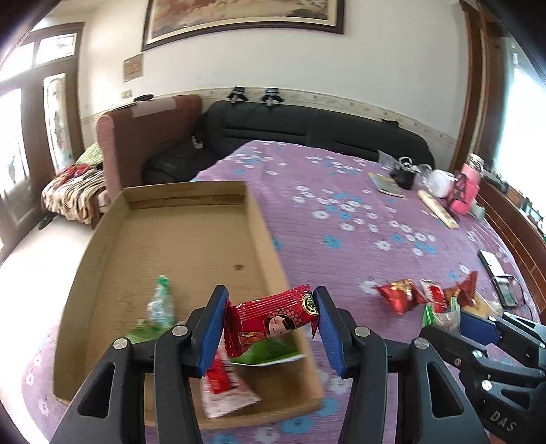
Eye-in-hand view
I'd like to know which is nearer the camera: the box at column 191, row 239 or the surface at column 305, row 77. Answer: The box at column 191, row 239
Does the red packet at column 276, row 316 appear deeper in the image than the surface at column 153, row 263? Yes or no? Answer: No
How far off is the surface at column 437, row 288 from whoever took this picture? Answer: 0.210 m
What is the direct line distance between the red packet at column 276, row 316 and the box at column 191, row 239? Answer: 0.188 m
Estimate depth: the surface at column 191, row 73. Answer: 1.369 m
